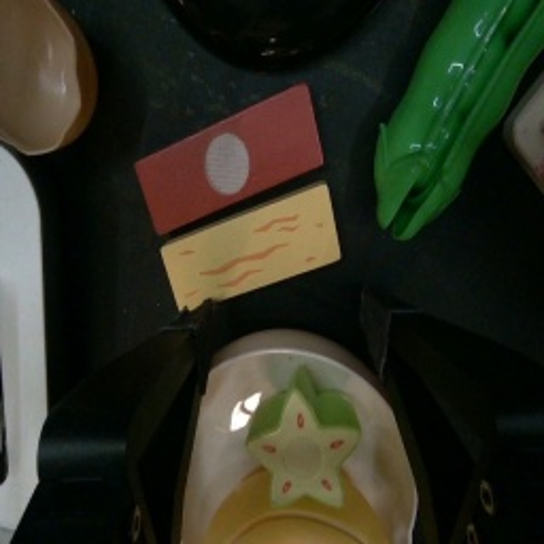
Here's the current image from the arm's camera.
| distance from camera to pixel (x=130, y=436) | 7.1 cm |
| depth to pixel (x=52, y=230) | 13.9 cm |
| pixel (x=266, y=266) camera range | 14.8 cm |
| depth of pixel (x=190, y=69) | 14.0 cm |
| distance from pixel (x=52, y=230) to pixel (x=360, y=105) | 13.4 cm |
| measured distance pixel (x=266, y=266) to pixel (x=491, y=173) | 9.8 cm |
| pixel (x=324, y=292) camera distance | 15.5 cm |
